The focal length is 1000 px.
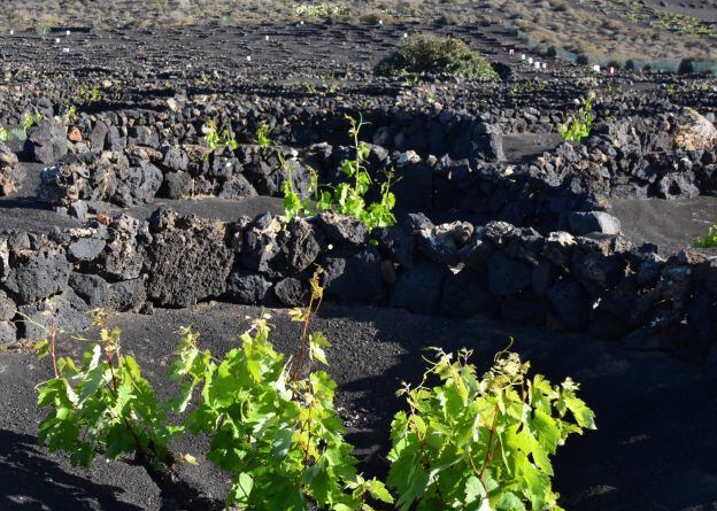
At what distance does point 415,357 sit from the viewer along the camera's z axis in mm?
7226

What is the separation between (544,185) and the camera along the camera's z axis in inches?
525

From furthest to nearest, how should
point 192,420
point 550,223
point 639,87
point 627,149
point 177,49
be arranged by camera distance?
point 177,49 > point 639,87 > point 627,149 > point 550,223 > point 192,420

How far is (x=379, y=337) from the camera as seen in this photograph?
7.46 m

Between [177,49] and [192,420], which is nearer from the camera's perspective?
[192,420]

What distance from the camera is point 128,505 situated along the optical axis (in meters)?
5.33

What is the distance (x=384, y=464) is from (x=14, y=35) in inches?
1876

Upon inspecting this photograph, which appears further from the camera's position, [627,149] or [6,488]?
[627,149]

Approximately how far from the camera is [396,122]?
18959 mm

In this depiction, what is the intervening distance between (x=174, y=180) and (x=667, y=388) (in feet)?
29.7

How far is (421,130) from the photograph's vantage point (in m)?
18.6

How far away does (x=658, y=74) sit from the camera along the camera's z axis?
3339cm

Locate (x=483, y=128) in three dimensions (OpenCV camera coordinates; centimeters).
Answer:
(213, -218, 1701)

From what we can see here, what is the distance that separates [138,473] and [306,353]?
6.05 feet

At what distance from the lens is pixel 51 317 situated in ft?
23.3

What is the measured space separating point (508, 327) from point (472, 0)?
5453cm

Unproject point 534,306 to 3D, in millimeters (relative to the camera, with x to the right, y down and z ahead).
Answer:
(1336, 381, 7582)

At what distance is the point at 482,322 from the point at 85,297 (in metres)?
2.97

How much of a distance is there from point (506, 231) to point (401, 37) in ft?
125

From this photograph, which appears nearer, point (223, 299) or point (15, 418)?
point (15, 418)

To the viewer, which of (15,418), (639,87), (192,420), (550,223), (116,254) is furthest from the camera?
(639,87)

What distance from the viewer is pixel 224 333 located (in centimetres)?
734

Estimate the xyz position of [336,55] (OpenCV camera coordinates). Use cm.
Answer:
(-88, -793, 3953)
